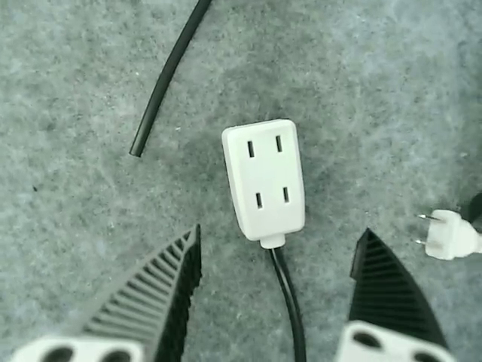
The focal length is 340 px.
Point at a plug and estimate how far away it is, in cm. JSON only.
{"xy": [449, 236], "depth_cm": 16.6}
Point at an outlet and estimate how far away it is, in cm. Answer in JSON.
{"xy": [263, 182], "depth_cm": 14.2}
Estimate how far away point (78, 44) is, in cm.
15.1
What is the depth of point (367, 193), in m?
0.173
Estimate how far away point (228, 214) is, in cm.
16.2
